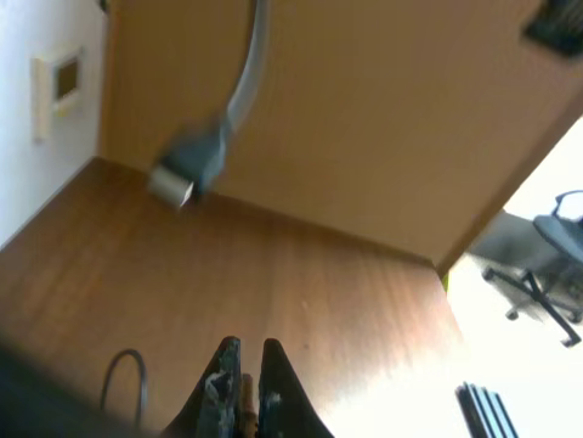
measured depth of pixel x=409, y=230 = 90.4 centimeters
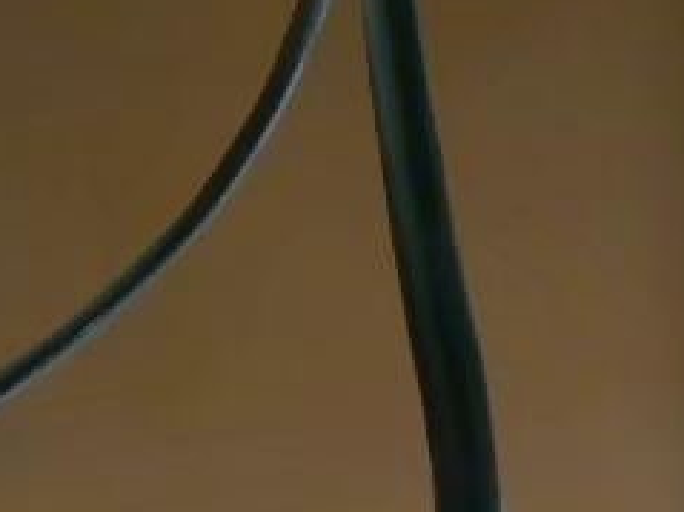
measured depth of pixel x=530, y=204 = 85.6 centimeters
